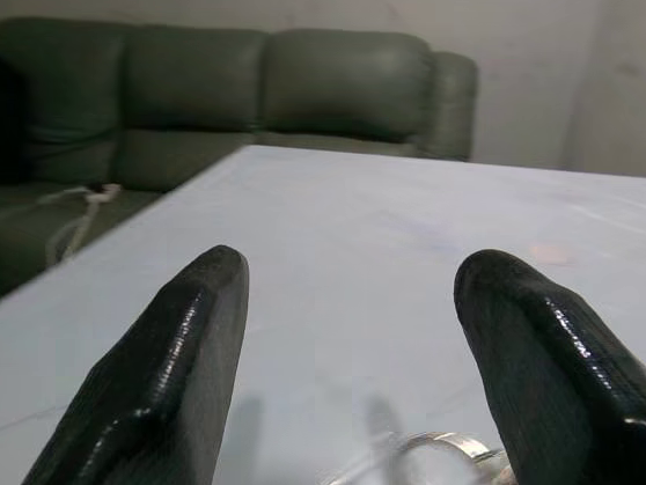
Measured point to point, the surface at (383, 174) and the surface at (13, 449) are 66.2 cm apart.
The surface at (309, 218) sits 48.3 cm from the camera.
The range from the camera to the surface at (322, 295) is 32.9 cm.
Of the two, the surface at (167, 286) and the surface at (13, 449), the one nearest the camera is the surface at (167, 286).
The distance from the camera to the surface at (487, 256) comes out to 9.9 cm.
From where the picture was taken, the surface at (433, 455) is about 19.8 cm away.
